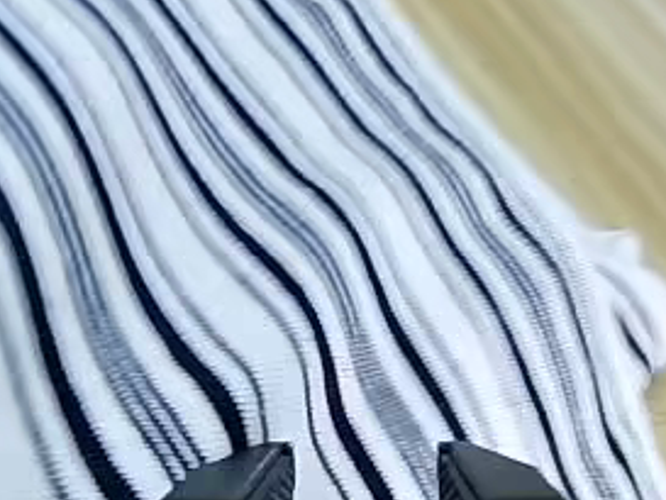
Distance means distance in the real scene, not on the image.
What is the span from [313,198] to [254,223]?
17mm

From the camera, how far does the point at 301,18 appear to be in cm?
21.9

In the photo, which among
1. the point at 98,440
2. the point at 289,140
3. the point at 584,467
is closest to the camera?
the point at 98,440

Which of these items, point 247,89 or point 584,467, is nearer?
point 584,467

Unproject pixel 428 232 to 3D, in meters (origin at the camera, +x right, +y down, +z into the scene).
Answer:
(0.022, -0.004, 0.174)

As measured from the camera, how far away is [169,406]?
0.392ft

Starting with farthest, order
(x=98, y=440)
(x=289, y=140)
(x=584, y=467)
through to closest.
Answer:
(x=289, y=140), (x=584, y=467), (x=98, y=440)

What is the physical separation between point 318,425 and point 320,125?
85 millimetres

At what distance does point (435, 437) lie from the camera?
0.440ft

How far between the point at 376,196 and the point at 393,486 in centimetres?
7.4

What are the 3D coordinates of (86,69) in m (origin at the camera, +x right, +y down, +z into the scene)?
(-0.051, -0.036, 0.172)

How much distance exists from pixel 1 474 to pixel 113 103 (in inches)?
3.52

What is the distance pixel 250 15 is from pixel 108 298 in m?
0.11

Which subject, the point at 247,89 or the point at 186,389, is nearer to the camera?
the point at 186,389

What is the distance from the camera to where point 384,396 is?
137mm

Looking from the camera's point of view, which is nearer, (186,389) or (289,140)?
(186,389)

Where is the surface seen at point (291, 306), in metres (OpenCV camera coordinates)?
(-0.008, 0.011, 0.145)

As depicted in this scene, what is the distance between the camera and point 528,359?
0.515 feet

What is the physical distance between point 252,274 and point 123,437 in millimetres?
45

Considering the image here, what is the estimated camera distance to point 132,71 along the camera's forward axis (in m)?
0.18

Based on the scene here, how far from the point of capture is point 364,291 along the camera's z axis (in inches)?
6.08

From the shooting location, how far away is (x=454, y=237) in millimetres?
176

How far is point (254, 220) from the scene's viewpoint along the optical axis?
158mm
